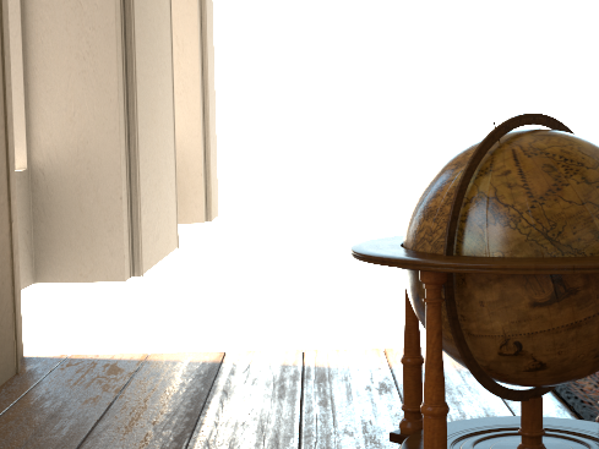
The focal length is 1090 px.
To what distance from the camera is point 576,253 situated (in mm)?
3373

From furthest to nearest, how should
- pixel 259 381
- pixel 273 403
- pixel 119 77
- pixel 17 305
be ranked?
pixel 119 77 → pixel 17 305 → pixel 259 381 → pixel 273 403

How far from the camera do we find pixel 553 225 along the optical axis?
3.39 metres

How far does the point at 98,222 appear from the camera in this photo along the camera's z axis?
35.7ft

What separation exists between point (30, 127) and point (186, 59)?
800 cm

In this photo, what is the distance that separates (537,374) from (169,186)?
1050 cm

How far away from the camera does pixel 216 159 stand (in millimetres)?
20421

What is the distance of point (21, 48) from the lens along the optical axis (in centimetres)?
1067

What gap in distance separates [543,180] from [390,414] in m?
2.24

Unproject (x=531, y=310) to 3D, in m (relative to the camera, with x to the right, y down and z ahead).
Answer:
(0.73, 0.27, 3.41)

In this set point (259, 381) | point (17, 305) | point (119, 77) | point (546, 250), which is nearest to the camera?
point (546, 250)

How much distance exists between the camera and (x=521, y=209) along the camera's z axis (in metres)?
3.42

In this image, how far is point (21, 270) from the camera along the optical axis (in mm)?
10463

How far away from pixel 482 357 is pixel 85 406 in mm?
2761

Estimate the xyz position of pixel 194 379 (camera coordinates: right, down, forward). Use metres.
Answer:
(-0.61, 0.90, 6.27)

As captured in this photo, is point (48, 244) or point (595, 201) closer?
point (595, 201)

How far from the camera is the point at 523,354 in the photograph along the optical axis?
3500 millimetres

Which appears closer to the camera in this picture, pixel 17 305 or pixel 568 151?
pixel 568 151

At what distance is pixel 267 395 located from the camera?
5.83m

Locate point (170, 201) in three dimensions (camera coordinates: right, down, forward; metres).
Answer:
(-1.63, -0.29, 13.83)

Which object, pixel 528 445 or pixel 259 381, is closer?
pixel 528 445

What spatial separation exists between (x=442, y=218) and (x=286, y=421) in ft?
6.72

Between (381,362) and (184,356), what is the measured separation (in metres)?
1.28
